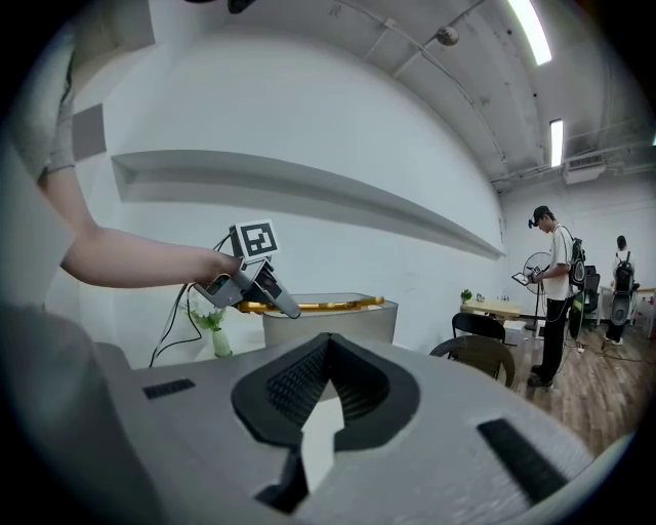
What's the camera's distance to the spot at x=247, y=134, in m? Roughly 0.455m from the viewpoint.
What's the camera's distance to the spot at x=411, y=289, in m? Roughly 0.985m from the viewpoint.
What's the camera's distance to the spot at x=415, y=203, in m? Roughly 0.805m from the viewpoint.
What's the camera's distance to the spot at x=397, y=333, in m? Roughly 0.923m from the viewpoint.
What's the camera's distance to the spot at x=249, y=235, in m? Roughly 0.228m from the viewpoint.
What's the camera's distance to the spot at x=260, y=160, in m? Roughly 0.503m from the viewpoint.
